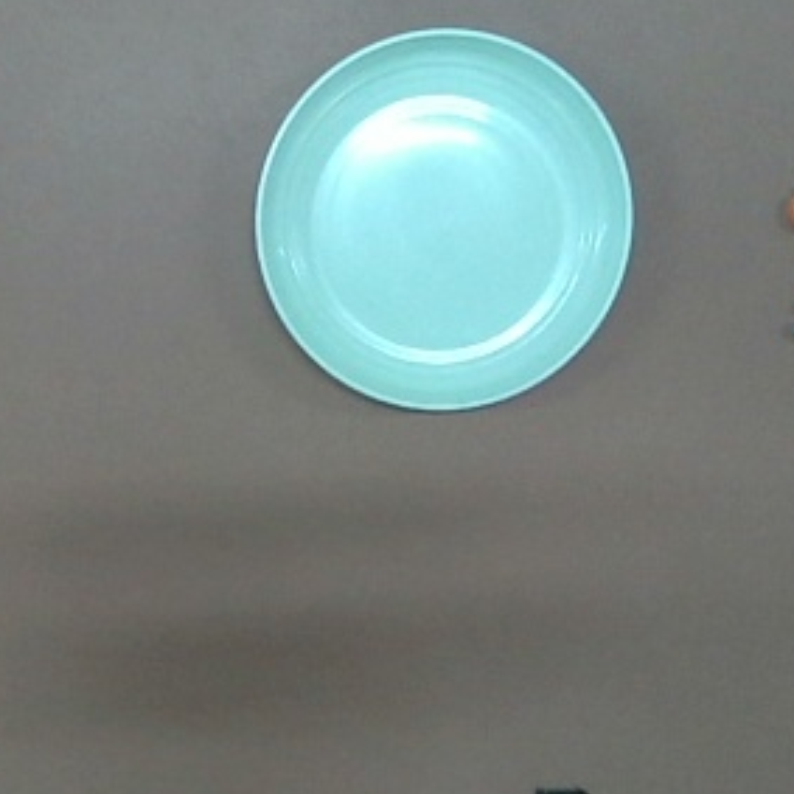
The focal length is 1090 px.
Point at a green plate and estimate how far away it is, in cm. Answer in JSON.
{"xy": [447, 180], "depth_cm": 58.3}
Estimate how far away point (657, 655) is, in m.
0.629
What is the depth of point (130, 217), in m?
0.593
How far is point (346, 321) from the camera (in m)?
0.592
